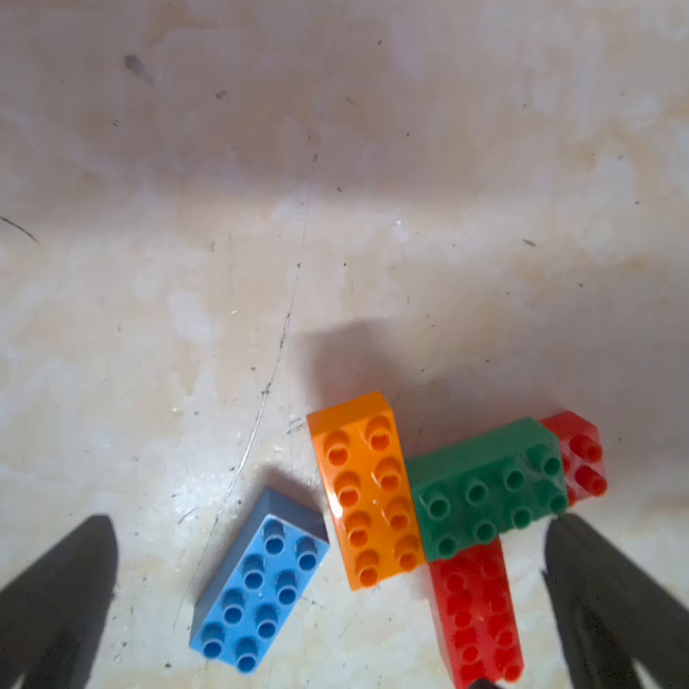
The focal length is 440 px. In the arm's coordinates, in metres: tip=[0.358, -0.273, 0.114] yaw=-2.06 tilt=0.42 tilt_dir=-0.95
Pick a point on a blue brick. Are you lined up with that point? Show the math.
Blue brick: pixel (272, 559)
Where the gripper would land: (283, 388)
Error right in the picture ≈ -0.006 m
Error up in the picture ≈ -0.062 m
Picture right, in the arm's axes = (cos(yaw), sin(yaw)) = (cos(-2.06), sin(-2.06)) = (-0.470, -0.883)
Picture up, in the arm's axes = (-sin(yaw), cos(yaw)) = (0.883, -0.470)
Move = error right · picture right + error up · picture up = -0.006 · (-0.470, -0.883) + (-0.062) · (0.883, -0.470) = (-0.052, 0.034) m
Target = tip + move = (0.358, -0.273) + (-0.052, 0.034) = (0.306, -0.239) m
Length of the move = √((-0.052)² + 0.034²) = 0.062 m
Lined up (within 0.02 m)? 0.062 ≥ 0.02, so no
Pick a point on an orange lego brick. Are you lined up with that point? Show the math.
Orange lego brick: pixel (355, 428)
Where the gripper would land: (283, 388)
Error right in the picture ≈ 0.023 m
Error up in the picture ≈ -0.003 m
Picture right, in the arm's axes = (cos(yaw), sin(yaw)) = (cos(-2.06), sin(-2.06)) = (-0.470, -0.883)
Picture up, in the arm's axes = (-sin(yaw), cos(yaw)) = (0.883, -0.470)
Move = error right · picture right + error up · picture up = 0.023 · (-0.470, -0.883) + (-0.003) · (0.883, -0.470) = (-0.013, -0.019) m
Target = tip + move = (0.358, -0.273) + (-0.013, -0.019) = (0.345, -0.292) m
Length of the move = √((-0.013)² + (-0.019)²) = 0.023 m
Lined up (within 0.02 m)? 0.023 ≥ 0.02, so no
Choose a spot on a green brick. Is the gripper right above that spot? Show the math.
Green brick: pixel (487, 485)
Where the gripper would land: (283, 388)
Error right in the picture ≈ 0.077 m
Error up in the picture ≈ -0.029 m
Picture right, in the arm's axes = (cos(yaw), sin(yaw)) = (cos(-2.06), sin(-2.06)) = (-0.470, -0.883)
Picture up, in the arm's axes = (-sin(yaw), cos(yaw)) = (0.883, -0.470)
Move = error right · picture right + error up · picture up = 0.077 · (-0.470, -0.883) + (-0.029) · (0.883, -0.470) = (-0.062, -0.054) m
Target = tip + move = (0.358, -0.273) + (-0.062, -0.054) = (0.296, -0.327) m
Length of the move = √((-0.062)² + (-0.054)²) = 0.082 m
Lined up (within 0.02 m)? 0.082 ≥ 0.02, so no
